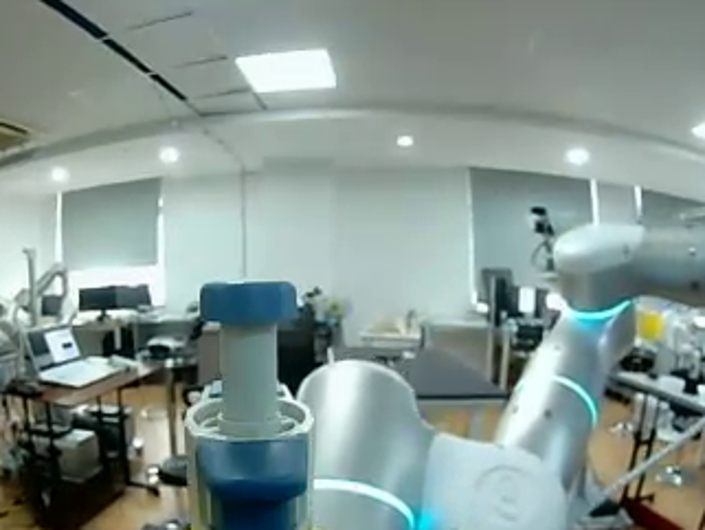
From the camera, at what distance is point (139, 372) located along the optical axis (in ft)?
6.88

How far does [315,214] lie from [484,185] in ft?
6.70

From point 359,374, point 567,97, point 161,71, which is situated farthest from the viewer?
point 567,97

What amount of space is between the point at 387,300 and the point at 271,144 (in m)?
2.15

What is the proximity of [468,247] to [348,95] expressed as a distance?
2.51 metres

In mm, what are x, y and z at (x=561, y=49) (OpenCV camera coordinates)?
(1347, -1378, 2490)

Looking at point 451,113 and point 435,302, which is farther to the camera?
point 435,302

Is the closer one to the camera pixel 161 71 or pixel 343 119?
pixel 161 71

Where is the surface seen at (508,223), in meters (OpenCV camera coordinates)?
(1.878, -0.553, 5.398)

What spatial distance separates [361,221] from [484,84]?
8.088 ft

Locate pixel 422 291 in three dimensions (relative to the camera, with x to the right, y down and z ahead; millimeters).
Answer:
(813, 284, 5356)

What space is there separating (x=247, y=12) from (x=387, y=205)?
3.35 meters

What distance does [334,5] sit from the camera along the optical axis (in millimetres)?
2231

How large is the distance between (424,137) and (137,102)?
2.57 metres

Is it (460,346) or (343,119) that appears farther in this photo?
(460,346)

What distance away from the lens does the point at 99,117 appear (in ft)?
11.17

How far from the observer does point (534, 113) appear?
3.69 m

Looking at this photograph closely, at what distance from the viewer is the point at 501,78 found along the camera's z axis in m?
3.07

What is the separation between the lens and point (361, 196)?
5367 millimetres

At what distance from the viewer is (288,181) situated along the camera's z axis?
5.35m

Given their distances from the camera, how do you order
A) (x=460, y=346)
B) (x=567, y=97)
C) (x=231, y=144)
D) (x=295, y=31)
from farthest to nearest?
1. (x=460, y=346)
2. (x=231, y=144)
3. (x=567, y=97)
4. (x=295, y=31)

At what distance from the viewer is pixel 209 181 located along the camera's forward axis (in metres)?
5.39

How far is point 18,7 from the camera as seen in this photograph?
5.287 feet
